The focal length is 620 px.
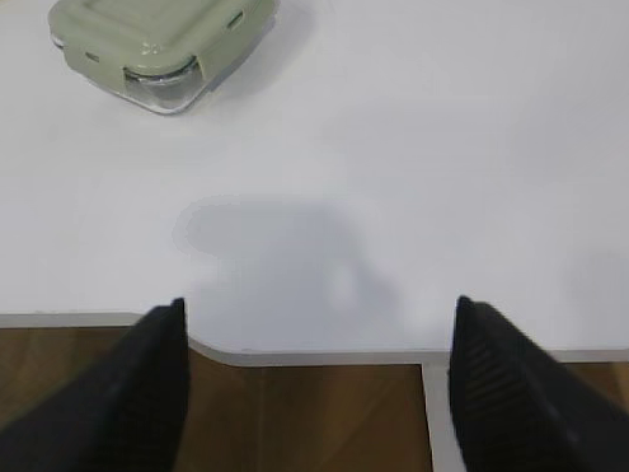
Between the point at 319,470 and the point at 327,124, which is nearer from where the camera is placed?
the point at 327,124

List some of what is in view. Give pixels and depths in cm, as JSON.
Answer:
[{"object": "lunch box", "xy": [162, 18], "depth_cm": 37.8}]

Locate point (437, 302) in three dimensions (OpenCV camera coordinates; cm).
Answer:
(6.8, 3.6, 34.2)

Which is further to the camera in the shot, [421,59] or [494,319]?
[421,59]

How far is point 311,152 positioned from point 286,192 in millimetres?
36

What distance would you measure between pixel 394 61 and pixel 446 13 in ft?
0.24

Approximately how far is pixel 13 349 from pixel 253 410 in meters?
0.47

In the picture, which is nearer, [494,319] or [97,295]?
[494,319]

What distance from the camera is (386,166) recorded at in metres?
0.39

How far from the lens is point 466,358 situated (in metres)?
0.11

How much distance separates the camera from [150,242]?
1.180ft

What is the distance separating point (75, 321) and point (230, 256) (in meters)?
0.09

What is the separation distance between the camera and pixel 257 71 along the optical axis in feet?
1.44

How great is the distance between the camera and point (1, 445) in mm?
75

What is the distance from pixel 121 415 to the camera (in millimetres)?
86

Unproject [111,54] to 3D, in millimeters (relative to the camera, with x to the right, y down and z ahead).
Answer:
(-118, -106, 364)

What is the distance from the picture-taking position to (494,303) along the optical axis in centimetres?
34.2

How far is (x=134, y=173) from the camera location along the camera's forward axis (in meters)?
0.39
